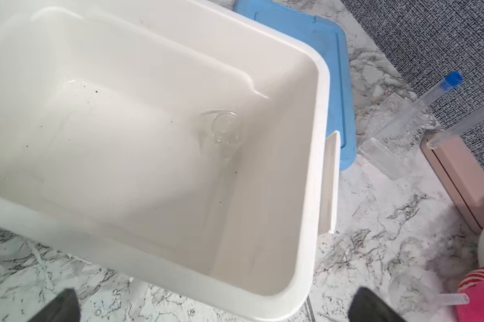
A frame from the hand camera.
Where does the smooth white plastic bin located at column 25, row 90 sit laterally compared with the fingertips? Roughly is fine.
left 21 cm
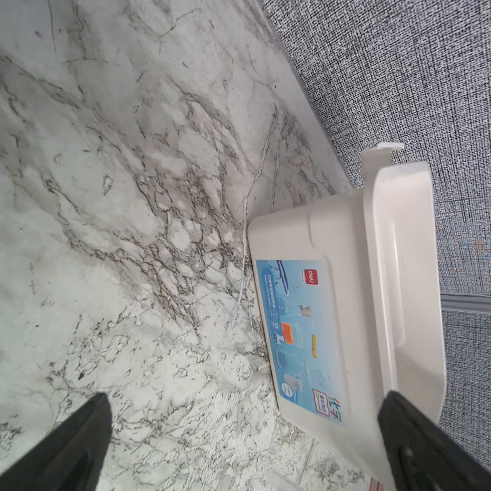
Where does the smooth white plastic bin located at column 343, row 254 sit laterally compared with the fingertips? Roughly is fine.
right 9 cm
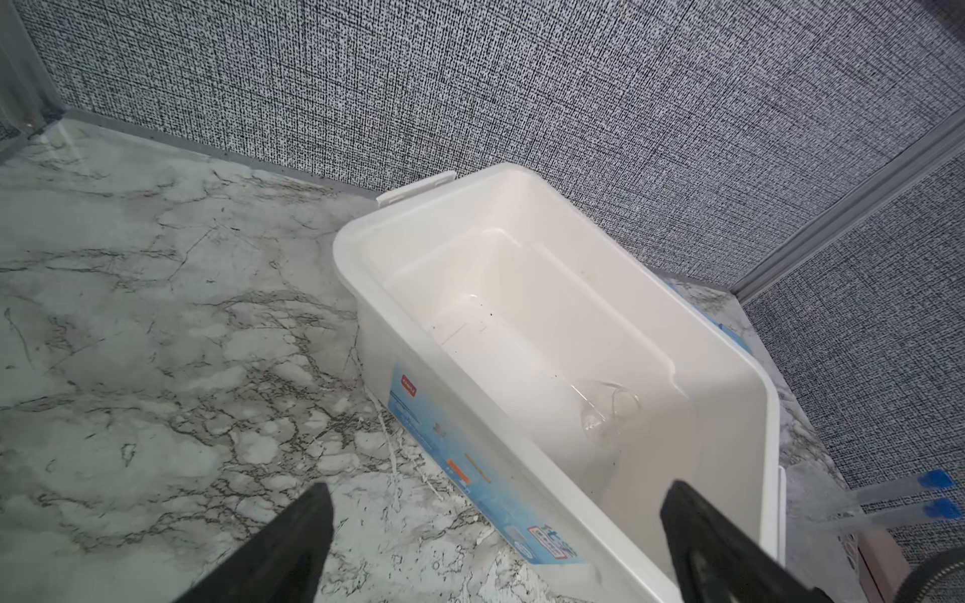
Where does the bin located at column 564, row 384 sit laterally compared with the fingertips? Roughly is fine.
right 9 cm
